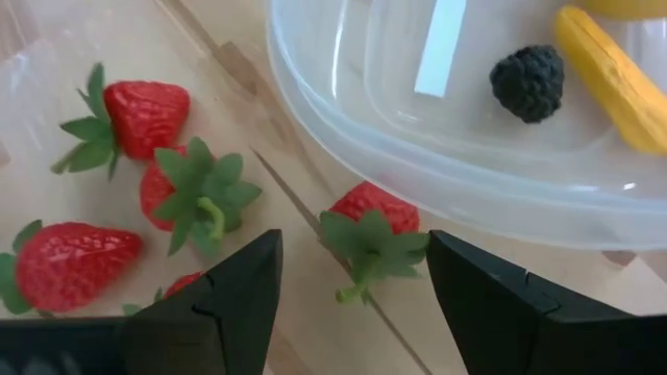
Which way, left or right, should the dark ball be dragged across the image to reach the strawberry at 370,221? Left.
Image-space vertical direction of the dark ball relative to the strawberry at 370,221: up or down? Up.
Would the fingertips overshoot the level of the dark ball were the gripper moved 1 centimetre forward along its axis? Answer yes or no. No.
